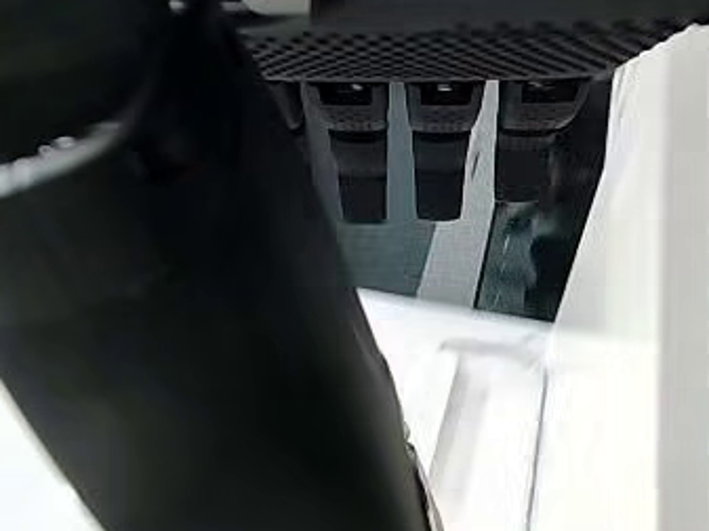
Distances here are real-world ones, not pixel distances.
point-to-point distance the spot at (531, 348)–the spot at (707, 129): 568 mm
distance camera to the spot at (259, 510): 66 mm
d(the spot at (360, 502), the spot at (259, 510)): 11 mm
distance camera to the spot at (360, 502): 71 mm
